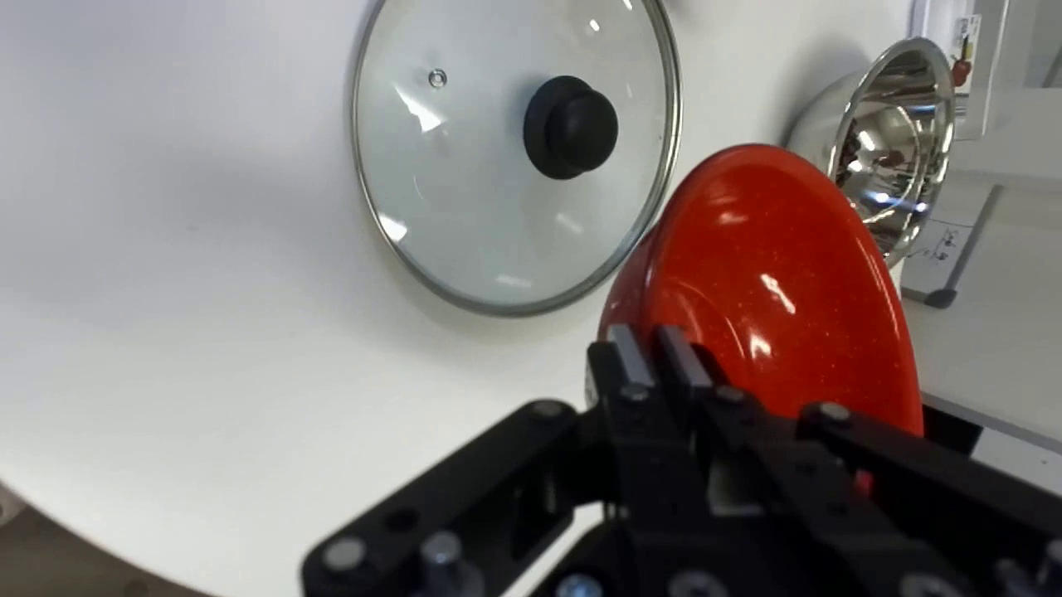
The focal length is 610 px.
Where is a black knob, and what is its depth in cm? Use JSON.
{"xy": [569, 118], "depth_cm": 34.0}
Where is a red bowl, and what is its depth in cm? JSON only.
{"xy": [753, 268], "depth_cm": 25.1}
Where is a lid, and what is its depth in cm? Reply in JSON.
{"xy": [518, 110], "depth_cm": 37.7}
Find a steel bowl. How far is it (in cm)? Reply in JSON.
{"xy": [875, 125], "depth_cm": 56.2}
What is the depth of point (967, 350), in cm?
116.2
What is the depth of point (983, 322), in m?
1.160
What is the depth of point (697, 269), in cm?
24.5
